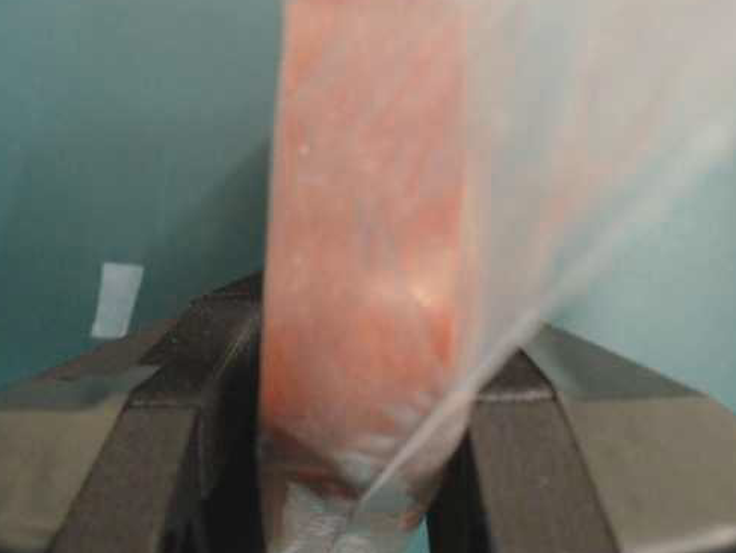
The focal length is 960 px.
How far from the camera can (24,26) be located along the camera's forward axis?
0.215 metres

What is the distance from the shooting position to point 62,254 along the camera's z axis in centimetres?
19.2

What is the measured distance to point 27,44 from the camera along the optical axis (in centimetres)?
21.3

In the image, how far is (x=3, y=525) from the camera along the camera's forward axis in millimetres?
76

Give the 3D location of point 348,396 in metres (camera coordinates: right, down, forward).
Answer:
(-0.002, 0.013, 0.102)

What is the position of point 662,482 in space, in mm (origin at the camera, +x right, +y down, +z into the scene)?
(25, 17, 81)

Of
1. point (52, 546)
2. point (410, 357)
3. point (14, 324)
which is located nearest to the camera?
point (52, 546)

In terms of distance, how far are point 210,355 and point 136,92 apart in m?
0.119

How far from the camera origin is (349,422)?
10.2cm

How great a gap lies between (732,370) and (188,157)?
0.395ft

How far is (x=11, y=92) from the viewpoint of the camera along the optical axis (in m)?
0.208

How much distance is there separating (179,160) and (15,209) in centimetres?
3.4

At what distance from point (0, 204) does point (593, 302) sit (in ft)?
0.404

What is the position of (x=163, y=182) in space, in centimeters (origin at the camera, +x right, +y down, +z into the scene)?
(-4.2, -2.0, 20.0)

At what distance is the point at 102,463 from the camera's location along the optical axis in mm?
84

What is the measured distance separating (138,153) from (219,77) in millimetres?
25

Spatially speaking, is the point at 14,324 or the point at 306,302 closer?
the point at 306,302

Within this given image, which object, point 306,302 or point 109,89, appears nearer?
point 306,302

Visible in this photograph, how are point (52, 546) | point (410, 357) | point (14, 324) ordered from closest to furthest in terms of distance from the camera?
1. point (52, 546)
2. point (410, 357)
3. point (14, 324)

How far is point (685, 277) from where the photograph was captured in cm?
20.3

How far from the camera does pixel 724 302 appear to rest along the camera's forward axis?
0.201m
